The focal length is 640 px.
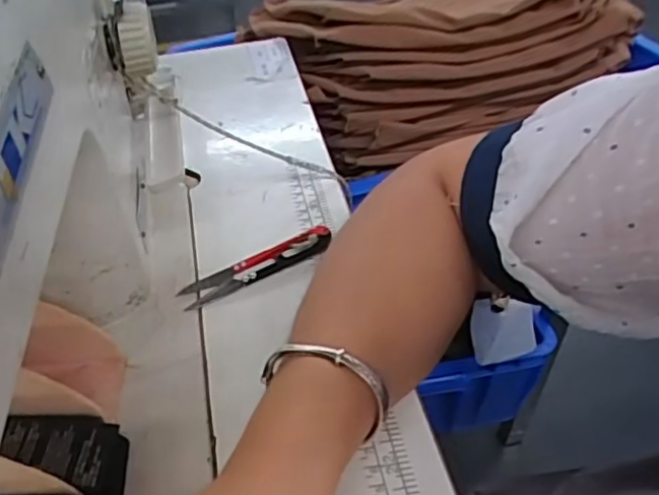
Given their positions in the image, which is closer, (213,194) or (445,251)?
(445,251)

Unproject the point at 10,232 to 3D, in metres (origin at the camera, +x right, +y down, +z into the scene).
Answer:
(-0.094, -0.005, 0.180)

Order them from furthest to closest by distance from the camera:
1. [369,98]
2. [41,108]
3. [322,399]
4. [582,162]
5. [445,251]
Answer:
[369,98]
[445,251]
[582,162]
[322,399]
[41,108]

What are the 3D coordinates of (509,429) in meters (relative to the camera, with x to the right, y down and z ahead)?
(0.296, 0.304, 1.106)

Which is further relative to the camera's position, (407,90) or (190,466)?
(407,90)

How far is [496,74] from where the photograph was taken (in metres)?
0.648

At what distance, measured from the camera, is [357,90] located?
2.077 feet

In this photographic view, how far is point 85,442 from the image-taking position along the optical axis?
0.297 meters

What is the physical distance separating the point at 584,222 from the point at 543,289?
0.037 m

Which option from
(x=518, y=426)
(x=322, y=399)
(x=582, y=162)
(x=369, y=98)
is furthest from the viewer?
(x=518, y=426)

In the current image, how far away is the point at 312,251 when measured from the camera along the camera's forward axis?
0.422 metres

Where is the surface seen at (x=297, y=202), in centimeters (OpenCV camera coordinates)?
(-2.4, -3.2, 46.5)

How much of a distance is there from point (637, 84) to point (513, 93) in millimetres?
359

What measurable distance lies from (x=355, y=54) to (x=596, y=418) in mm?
734

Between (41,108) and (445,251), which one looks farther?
(445,251)

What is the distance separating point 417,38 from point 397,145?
0.103 meters

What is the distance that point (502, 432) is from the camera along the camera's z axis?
111.1 centimetres

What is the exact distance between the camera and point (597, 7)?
658mm

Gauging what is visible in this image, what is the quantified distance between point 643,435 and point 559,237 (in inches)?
33.71

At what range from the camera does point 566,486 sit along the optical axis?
0.489 meters

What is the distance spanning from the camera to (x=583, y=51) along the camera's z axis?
64.7 centimetres

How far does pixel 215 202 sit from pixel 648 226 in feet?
0.915

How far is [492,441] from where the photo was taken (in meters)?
1.119
